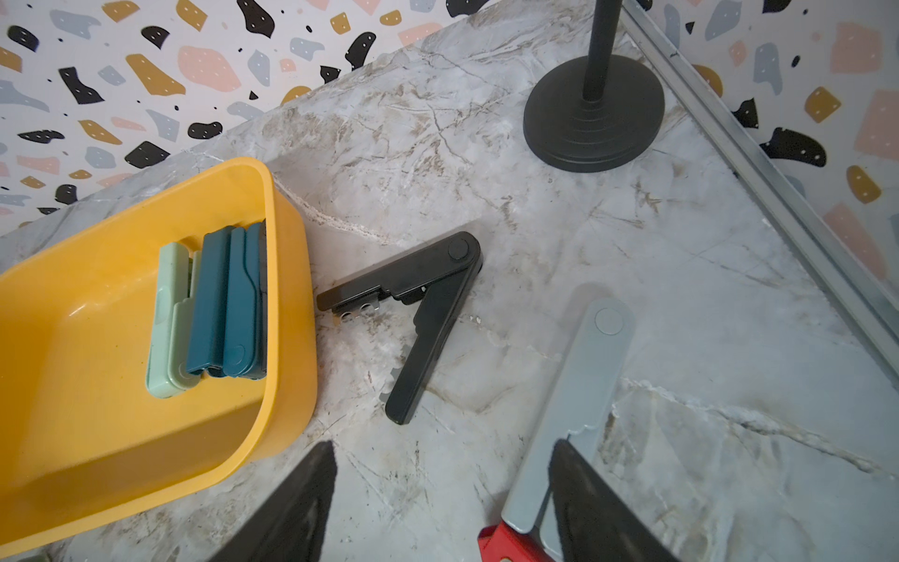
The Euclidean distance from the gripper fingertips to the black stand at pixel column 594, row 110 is 28.1 centimeters.
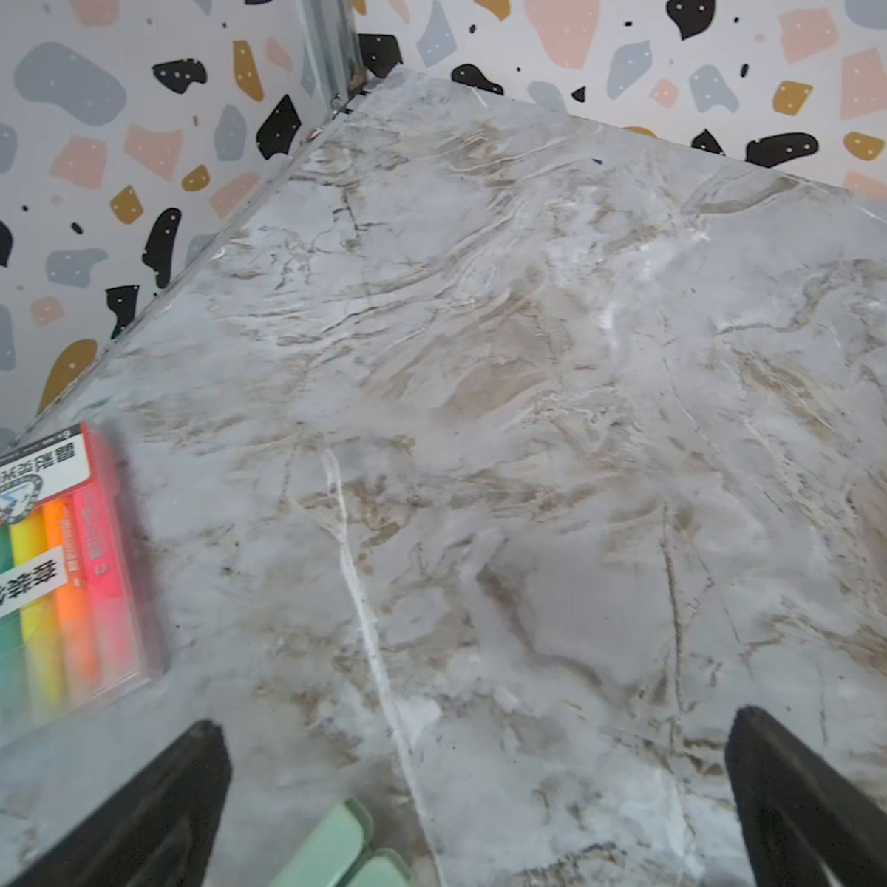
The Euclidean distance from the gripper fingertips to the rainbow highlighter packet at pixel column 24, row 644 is 22.5 centimeters.
